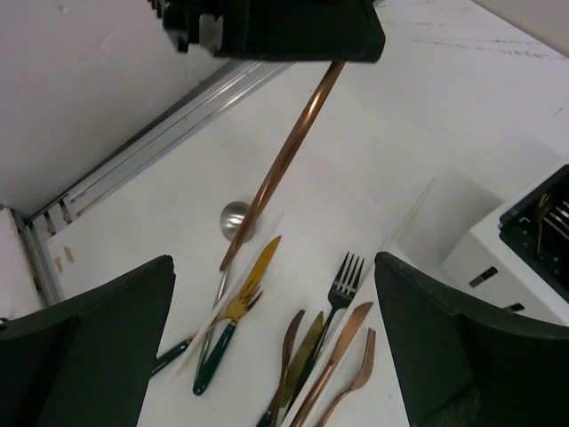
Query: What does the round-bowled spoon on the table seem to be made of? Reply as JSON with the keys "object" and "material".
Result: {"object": "spoon", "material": "metal"}
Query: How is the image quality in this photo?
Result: The picture is a little soft and grainy, but the main objects are still easy to make out.
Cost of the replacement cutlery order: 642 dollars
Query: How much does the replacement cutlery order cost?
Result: The replacement cutlery order costs 642 dollars.
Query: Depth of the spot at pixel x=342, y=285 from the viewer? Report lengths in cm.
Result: 38.6 cm.
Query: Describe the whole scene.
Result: A gripper's dark jaws frame a white tabletop with a loose spread of cutlery, including forks, a spoon and knives, some with dark green handles and some copper or gold in colour. A copper-coloured utensil stands out in the upper middle, near a dark block-shaped part at the top. A white box-like container with a dark interior sits at the right, and a metal rail runs along the left side.
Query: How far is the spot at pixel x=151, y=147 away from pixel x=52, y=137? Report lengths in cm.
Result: 14.7 cm.
